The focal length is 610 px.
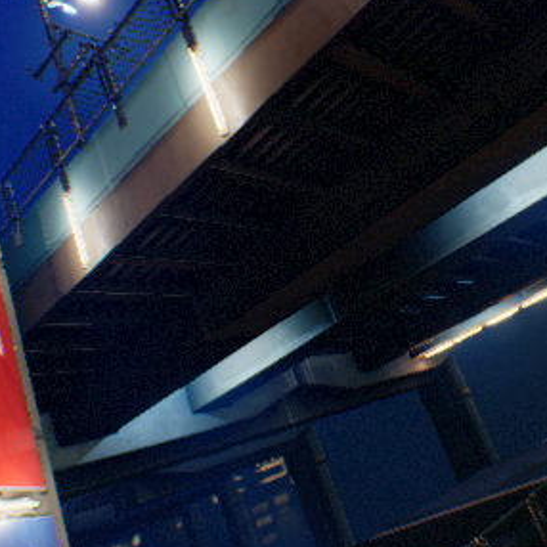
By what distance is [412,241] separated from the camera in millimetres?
18496

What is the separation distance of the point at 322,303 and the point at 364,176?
28.3 feet

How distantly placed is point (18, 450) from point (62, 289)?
6427mm

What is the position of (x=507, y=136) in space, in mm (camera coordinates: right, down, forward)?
(4506, -2631, 11035)

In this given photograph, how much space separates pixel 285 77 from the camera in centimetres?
996

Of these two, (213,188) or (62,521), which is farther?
(213,188)

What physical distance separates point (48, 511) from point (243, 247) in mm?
7859

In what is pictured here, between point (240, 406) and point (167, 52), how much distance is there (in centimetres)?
1866

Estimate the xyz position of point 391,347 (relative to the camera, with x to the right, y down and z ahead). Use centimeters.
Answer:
(648, 391, 3244)

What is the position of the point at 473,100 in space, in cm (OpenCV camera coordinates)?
(388, -335, 1119)

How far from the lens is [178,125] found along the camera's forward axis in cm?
1197

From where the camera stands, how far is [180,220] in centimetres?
1325

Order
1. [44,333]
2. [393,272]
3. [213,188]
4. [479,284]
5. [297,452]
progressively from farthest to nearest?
[297,452] > [479,284] > [393,272] > [44,333] > [213,188]

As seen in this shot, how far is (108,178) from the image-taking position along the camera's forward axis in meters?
13.6

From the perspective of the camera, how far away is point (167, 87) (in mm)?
12152

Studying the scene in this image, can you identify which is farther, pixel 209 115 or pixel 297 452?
pixel 297 452

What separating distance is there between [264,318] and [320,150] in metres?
5.86

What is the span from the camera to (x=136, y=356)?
63.1 ft

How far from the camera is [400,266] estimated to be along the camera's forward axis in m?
18.8

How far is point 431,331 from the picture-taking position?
30643 millimetres

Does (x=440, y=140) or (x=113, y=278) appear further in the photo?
(x=113, y=278)

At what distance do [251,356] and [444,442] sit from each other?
23.5m

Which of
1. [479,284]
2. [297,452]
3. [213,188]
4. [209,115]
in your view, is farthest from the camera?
[297,452]
